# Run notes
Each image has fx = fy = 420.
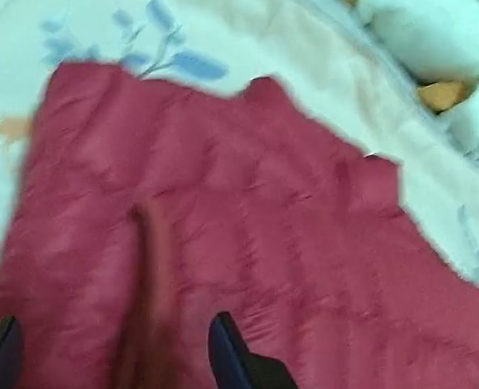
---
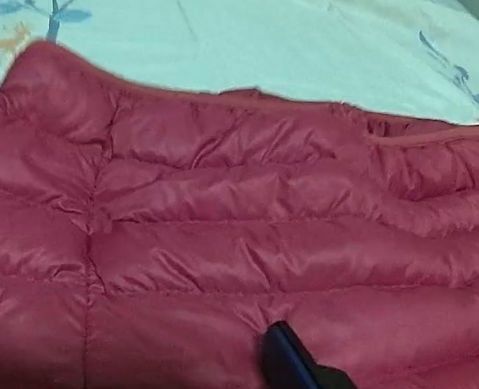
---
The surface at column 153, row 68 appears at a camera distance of 0.33 meters.
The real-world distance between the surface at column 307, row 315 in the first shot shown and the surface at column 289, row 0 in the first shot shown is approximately 0.36 meters.
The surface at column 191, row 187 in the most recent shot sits 0.16 meters from the camera.
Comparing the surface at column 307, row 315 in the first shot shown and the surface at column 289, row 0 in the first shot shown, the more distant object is the surface at column 289, row 0 in the first shot shown.
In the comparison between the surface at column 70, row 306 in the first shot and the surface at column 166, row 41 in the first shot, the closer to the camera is the surface at column 70, row 306 in the first shot.
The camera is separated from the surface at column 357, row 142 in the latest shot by 0.20 meters.
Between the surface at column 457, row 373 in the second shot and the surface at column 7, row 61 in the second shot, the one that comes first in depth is the surface at column 457, row 373 in the second shot.
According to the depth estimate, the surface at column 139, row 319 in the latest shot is 0.12 meters from the camera.
